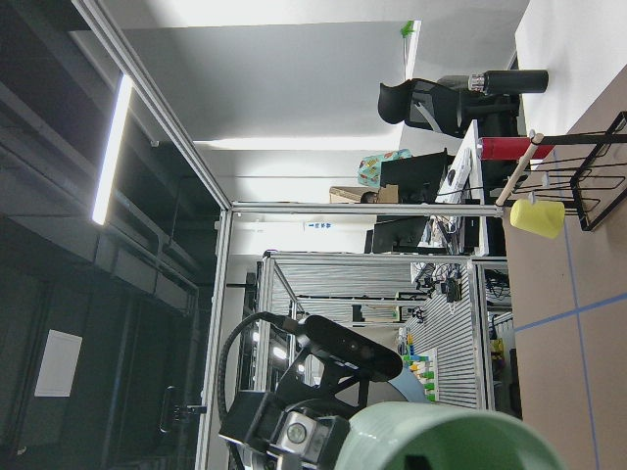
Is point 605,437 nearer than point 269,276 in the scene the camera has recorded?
Yes

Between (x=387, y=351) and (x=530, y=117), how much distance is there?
1.432 metres

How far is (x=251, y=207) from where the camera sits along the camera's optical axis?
155.2cm

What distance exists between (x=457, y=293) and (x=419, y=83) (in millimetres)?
1499

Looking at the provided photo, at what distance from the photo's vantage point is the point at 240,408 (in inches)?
10.51

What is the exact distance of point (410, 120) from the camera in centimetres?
330.4

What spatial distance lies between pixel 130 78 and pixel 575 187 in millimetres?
955

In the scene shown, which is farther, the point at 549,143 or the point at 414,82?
the point at 414,82

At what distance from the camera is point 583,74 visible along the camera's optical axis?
117.4cm

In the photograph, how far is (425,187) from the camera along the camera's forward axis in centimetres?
237.6

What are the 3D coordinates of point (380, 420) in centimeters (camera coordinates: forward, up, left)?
(19.5, -8.1, -2.9)

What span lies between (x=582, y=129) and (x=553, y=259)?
32.0 centimetres

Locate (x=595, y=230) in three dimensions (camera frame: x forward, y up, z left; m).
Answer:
(0.920, 0.006, -0.574)

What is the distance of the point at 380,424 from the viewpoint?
188 mm

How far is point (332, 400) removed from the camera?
355 mm

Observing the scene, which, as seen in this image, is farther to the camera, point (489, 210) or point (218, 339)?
point (489, 210)

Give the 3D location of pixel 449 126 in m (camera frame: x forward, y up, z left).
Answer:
(3.075, 0.726, -0.921)

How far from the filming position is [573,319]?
101.1cm

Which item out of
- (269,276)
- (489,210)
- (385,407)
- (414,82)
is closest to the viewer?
(385,407)

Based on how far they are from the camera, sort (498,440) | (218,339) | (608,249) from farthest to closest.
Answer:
(218,339) > (608,249) > (498,440)

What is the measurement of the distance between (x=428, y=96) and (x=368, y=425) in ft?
10.022

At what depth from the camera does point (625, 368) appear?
0.804 m

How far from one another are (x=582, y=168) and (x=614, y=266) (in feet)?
0.760
